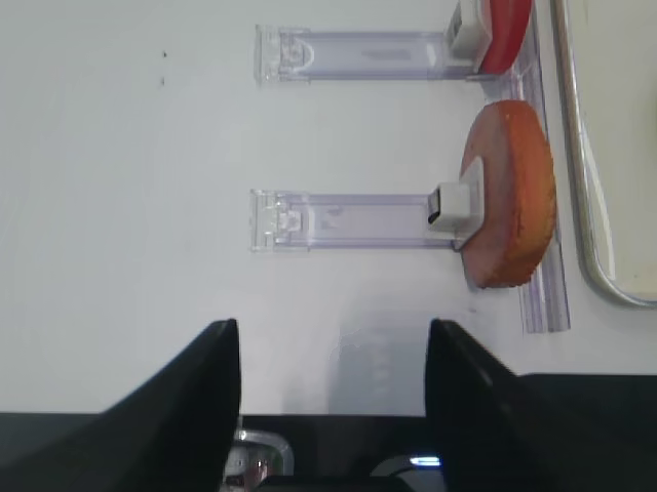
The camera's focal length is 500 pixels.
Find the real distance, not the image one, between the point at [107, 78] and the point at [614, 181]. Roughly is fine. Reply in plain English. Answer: That's roughly 335 mm.
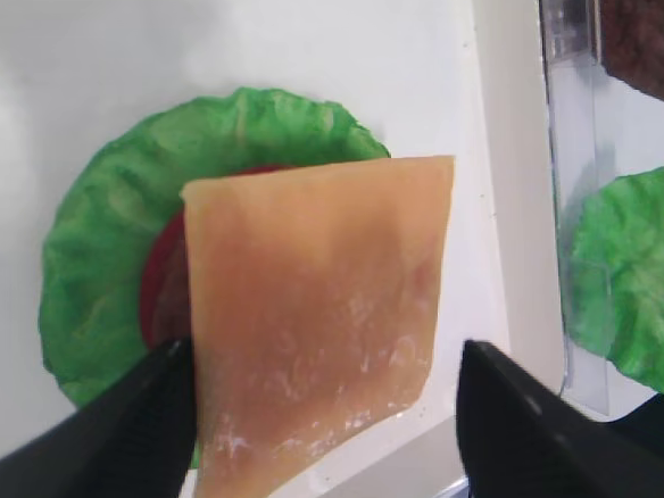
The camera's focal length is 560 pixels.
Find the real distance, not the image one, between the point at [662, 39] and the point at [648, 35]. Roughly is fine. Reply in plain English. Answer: That's roughly 6 mm.
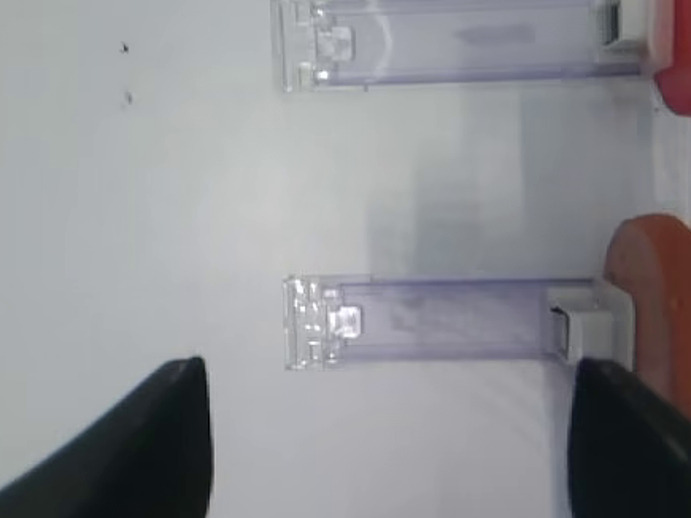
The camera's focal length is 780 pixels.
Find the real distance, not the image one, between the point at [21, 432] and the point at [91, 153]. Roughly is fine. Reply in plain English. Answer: That's roughly 124 mm.
